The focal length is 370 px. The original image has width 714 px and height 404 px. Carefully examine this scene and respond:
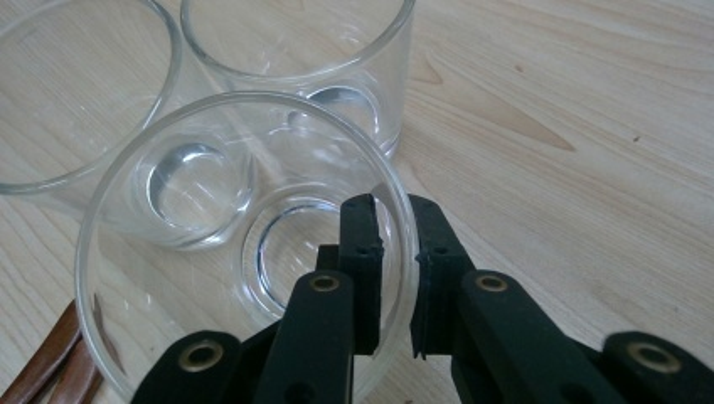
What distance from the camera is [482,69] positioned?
0.628 ft

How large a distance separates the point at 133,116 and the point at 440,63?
17.4 centimetres

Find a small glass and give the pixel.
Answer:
(245, 253)

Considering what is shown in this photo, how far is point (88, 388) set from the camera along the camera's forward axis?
15.1 centimetres

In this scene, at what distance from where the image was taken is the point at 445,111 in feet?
0.606

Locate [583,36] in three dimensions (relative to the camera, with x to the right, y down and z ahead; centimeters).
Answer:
(12.1, -8.8, 19.2)

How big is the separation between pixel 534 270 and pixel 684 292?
56 mm

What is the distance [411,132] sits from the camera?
7.20 inches

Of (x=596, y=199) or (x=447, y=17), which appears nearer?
(x=596, y=199)

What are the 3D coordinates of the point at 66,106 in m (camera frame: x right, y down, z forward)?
(-0.172, -0.057, 0.216)

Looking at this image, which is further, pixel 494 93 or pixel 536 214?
pixel 494 93

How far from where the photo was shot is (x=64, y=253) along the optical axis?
18.1 cm

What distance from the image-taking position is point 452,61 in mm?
196

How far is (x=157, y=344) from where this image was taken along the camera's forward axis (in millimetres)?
155

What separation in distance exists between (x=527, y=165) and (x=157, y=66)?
0.706 ft

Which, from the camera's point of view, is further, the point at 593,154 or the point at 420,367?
the point at 593,154

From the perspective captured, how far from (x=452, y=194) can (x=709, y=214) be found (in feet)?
0.346

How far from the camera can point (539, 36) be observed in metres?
0.195
